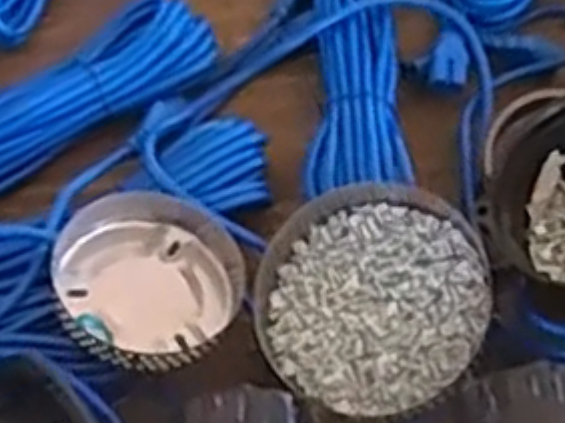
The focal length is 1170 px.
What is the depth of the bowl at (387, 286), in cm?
67.9
